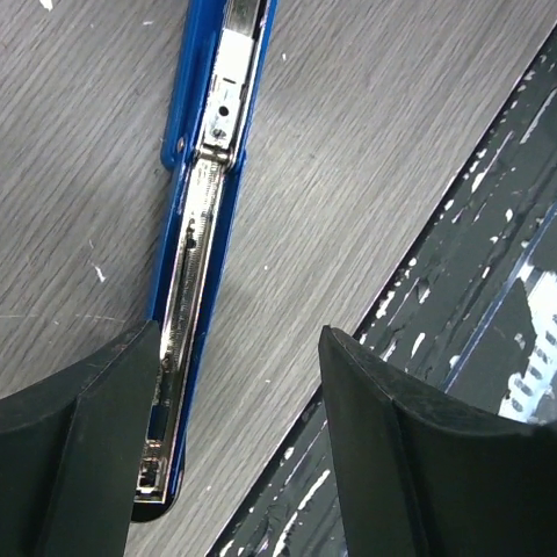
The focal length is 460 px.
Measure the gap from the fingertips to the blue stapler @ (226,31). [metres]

0.108 m.

